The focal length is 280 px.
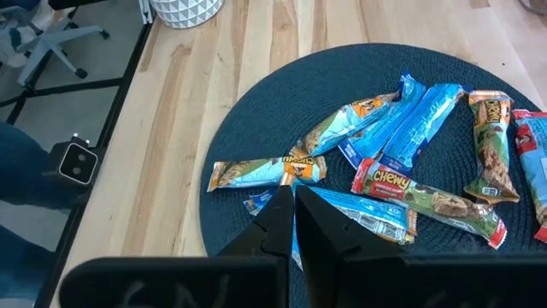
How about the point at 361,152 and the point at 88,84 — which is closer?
the point at 361,152

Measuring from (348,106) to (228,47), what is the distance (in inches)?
9.14

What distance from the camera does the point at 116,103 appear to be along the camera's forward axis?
43.3cm

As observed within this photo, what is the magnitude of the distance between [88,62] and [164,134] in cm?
205.2

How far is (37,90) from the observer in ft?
6.328

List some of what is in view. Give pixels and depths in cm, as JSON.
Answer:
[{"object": "brown-tan bar", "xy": [265, 171], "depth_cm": 29.6}]

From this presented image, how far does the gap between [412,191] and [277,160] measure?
13.4 cm

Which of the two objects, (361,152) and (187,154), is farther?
(187,154)

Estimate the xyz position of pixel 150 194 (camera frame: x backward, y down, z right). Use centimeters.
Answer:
(-34.0, 5.3, -14.8)

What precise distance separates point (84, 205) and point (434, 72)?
469mm

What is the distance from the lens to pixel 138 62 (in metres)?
0.473

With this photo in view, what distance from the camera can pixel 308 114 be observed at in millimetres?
346

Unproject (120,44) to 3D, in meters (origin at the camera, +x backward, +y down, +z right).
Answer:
(-2.001, -0.776, -1.091)

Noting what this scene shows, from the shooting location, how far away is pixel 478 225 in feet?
0.762

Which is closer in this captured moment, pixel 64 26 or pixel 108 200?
pixel 108 200

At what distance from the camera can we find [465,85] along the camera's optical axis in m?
0.319

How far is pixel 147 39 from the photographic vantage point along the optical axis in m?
0.500

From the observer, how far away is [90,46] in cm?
205.7
